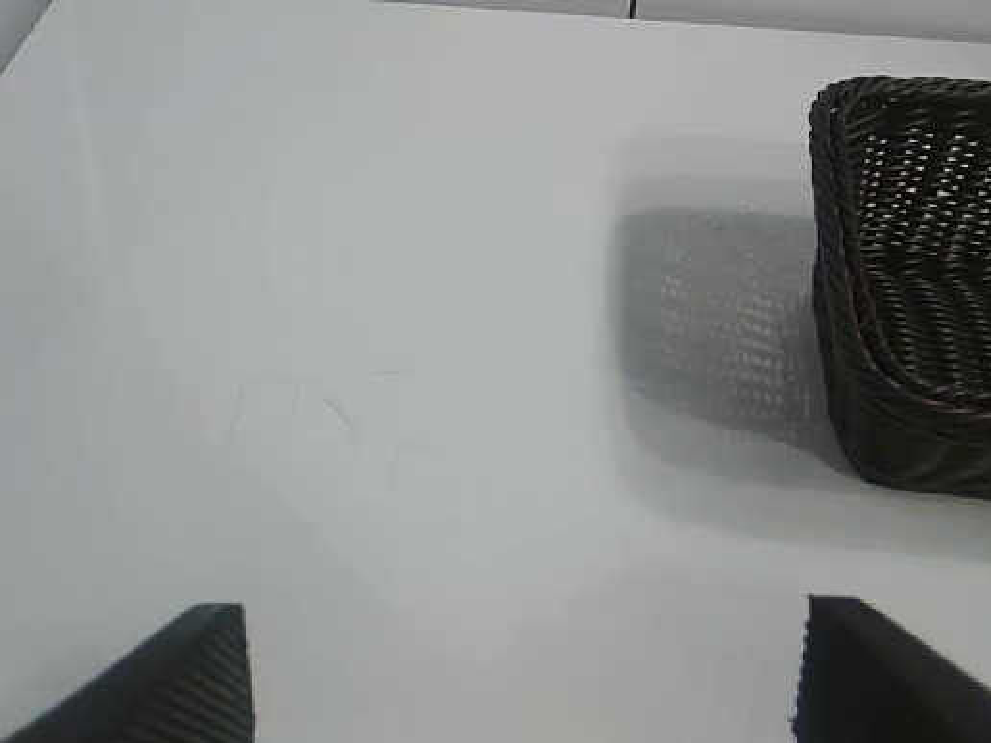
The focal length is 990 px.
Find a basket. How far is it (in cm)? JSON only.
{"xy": [976, 277], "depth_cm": 50.9}
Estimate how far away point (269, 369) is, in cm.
45.3
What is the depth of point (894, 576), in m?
0.407
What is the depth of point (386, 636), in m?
0.376
